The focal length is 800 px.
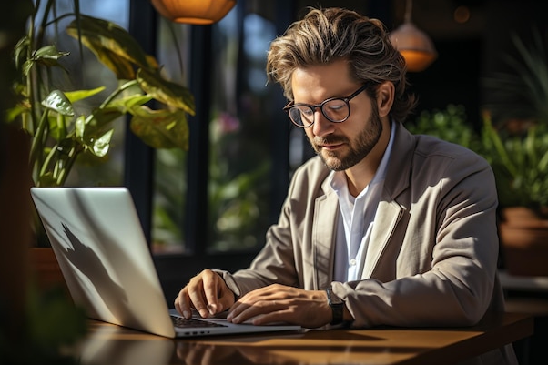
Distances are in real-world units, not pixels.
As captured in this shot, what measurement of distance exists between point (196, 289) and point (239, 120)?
4.37 metres

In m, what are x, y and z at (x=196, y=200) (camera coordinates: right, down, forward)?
(-0.43, 0.10, 4.49)

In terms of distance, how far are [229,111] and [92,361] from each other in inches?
196

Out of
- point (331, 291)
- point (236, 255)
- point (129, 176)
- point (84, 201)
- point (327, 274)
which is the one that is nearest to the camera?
point (84, 201)

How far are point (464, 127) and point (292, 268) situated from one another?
2.46 metres

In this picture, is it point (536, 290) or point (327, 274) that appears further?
point (536, 290)

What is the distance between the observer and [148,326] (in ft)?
5.52

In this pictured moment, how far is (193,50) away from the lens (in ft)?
14.9

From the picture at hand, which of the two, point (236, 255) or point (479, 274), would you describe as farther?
point (236, 255)

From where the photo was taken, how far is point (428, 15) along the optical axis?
11097mm

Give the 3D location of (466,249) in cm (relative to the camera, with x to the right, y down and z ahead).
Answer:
(48, 17, 200)

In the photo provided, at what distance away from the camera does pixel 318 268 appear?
7.91 ft

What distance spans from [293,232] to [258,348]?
102cm

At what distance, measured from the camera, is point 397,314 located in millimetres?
1827

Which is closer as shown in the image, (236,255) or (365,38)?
(365,38)

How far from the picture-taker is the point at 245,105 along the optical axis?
6.41 metres

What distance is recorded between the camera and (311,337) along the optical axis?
5.47 feet

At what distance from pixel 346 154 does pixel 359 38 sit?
36cm

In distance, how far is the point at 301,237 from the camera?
98.4 inches

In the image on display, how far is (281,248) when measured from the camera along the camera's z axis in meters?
2.53

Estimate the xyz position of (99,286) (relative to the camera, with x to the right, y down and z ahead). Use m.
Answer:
(-0.38, 0.22, 1.74)

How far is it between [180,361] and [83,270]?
1.60ft

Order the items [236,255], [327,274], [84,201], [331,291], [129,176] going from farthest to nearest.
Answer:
[236,255]
[129,176]
[327,274]
[331,291]
[84,201]
